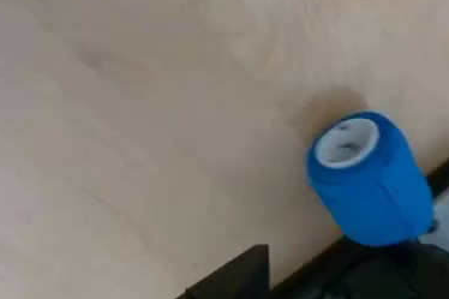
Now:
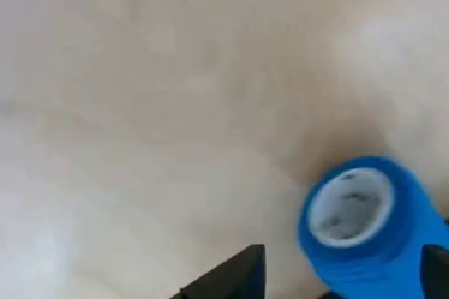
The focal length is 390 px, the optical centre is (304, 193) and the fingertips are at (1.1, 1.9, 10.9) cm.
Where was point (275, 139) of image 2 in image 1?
[285, 100]
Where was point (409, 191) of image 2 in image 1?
[391, 130]
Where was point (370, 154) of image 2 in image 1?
[360, 111]
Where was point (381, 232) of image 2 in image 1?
[373, 154]
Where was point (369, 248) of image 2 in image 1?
[362, 166]
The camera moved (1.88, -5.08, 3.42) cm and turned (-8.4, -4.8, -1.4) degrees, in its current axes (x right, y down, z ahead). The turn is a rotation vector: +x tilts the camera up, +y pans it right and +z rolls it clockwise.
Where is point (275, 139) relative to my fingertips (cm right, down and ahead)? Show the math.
In image 1: (285, 100)
Lens distortion: small
Without the rotation = (285, 100) rotated by (8.4, 4.8, 1.4) degrees = (321, 37)
Parallax in y = 37 − 139 = -102 px
Pixels from centre = 37 − 193 = -156 px
Depth = (focal length × move down − pixels from centre × move ahead) ÷ parallax = (390 × (-5.08) − (-156) × 3.42) ÷ (-102) = (-1981.2 − (-533.52)) ÷ (-102) = -1447.68 ÷ (-102) = 14.2 cm
Right of the camera = (x − centre x) × depth ÷ focal length = (275 − 304) × 14.2 ÷ 390 = -1.1 cm
Down from the camera = (y − centre y) × depth ÷ focal length = (139 − 193) × 14.2 ÷ 390 = -2.0 cm
Offset = (right, down, depth) − fingertips = (-1.1, -2.0, 14.2) − (1.1, 1.9, 10.9) = (-2.2, -3.9, 3.3) cm
Between the fingers? no
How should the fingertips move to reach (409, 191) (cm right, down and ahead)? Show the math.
In image 1: (391, 130)
Lens distortion: small
Without the rotation = (391, 130) rotated by (8.4, 4.8, 1.4) degrees = (432, 70)
Parallax in y = 70 − 191 = -121 px
Pixels from centre = 70 − 193 = -123 px
Depth = (focal length × move down − pixels from centre × move ahead) ÷ parallax = (390 × (-5.08) − (-123) × 3.42) ÷ (-121) = (-1981.2 − (-420.66)) ÷ (-121) = -1560.54 ÷ (-121) = 12.9 cm
Right of the camera = (x − centre x) × depth ÷ focal length = (409 − 304) × 12.9 ÷ 390 = 3.5 cm
Down from the camera = (y − centre y) × depth ÷ focal length = (191 − 193) × 12.9 ÷ 390 = -0.1 cm
Offset = (right, down, depth) − fingertips = (3.5, -0.1, 12.9) − (1.1, 1.9, 10.9) = (2.4, -2.0, 2.0) cm
Between the fingers? no
